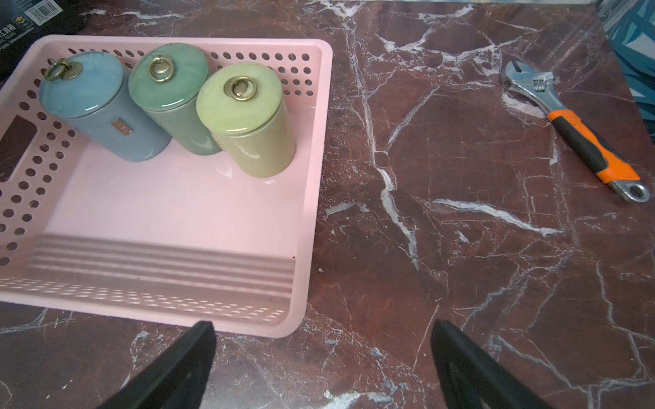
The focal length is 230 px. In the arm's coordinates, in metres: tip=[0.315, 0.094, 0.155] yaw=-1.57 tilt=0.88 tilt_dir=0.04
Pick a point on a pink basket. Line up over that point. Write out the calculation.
Pink basket: pixel (169, 239)
Going straight down, the gripper lands at: (328, 319)
Gap right in the image ≈ -0.180 m
Gap up in the image ≈ 0.073 m
Image right, in the arm's axes = (cos(yaw), sin(yaw)) = (cos(-1.57), sin(-1.57)) = (0.001, -1.000)
Image up, in the arm's axes = (-sin(yaw), cos(yaw)) = (1.000, 0.001)
Move = gap right * image right + gap up * image up = -0.180 * (0.001, -1.000) + 0.073 * (1.000, 0.001) = (0.073, 0.180) m
New position = tip + move = (0.315, 0.094) + (0.073, 0.180) = (0.388, 0.274) m
Distance to move = sqrt(0.073^2 + 0.180^2) = 0.194 m
Already lined up (within 0.02 m)? 0.194 >= 0.02, so no
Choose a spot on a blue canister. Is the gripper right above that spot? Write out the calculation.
Blue canister: pixel (83, 94)
Going straight down, the gripper lands at: (328, 319)
Gap right in the image ≈ -0.232 m
Gap up in the image ≈ 0.179 m
Image right, in the arm's axes = (cos(yaw), sin(yaw)) = (cos(-1.57), sin(-1.57)) = (0.001, -1.000)
Image up, in the arm's axes = (-sin(yaw), cos(yaw)) = (1.000, 0.001)
Move = gap right * image right + gap up * image up = -0.232 * (0.001, -1.000) + 0.179 * (1.000, 0.001) = (0.179, 0.232) m
New position = tip + move = (0.315, 0.094) + (0.179, 0.232) = (0.494, 0.326) m
Distance to move = sqrt(0.179^2 + 0.232^2) = 0.293 m
Lined up (within 0.02 m)? 0.293 >= 0.02, so no
